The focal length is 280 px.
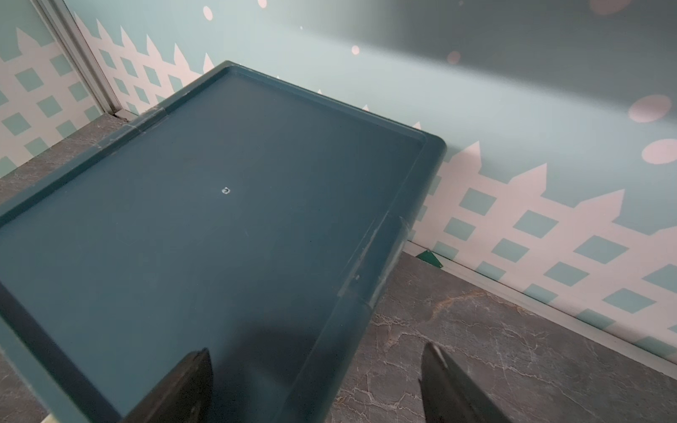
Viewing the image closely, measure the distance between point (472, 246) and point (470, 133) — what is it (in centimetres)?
15.5

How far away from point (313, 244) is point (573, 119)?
26.1cm

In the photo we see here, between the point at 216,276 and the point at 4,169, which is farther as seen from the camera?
the point at 4,169

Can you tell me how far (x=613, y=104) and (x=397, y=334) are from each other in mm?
272

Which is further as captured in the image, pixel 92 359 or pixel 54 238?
pixel 54 238

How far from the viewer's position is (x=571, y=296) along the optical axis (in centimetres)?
37.7

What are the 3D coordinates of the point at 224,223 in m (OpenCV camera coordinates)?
(-0.059, 0.006, 0.140)

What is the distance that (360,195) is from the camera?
0.517 feet

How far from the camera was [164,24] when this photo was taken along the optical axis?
386mm

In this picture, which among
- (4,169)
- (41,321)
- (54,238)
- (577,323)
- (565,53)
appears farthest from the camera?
(4,169)

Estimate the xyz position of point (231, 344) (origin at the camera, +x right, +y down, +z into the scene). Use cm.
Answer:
(-4.2, 4.8, 10.5)

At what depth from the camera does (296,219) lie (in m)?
0.14

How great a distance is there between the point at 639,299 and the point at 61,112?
36.59 inches

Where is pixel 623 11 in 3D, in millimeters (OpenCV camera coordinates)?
(191, -126, 212)

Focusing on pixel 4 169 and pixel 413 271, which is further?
pixel 4 169

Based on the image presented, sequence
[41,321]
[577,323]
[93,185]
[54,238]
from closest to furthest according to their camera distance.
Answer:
1. [41,321]
2. [54,238]
3. [93,185]
4. [577,323]

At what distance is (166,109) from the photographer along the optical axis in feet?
0.61

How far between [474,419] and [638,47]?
278 millimetres

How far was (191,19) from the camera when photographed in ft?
1.18

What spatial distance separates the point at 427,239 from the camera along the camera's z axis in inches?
16.65

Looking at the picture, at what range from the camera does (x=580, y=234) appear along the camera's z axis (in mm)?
322

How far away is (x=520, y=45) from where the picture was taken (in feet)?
0.80

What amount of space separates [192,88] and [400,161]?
6.23 inches
